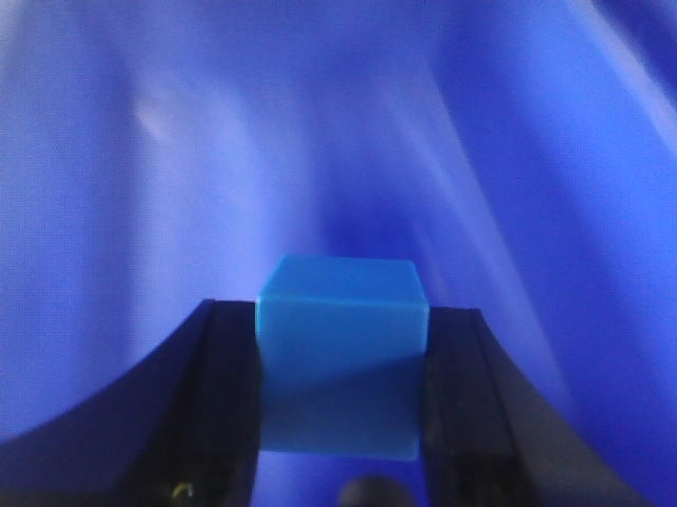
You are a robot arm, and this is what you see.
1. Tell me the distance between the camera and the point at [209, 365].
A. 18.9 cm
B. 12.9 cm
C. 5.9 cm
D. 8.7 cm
D.
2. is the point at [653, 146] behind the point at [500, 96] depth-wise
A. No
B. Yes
A.
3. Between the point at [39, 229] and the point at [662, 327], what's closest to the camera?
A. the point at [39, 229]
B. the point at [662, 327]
B.
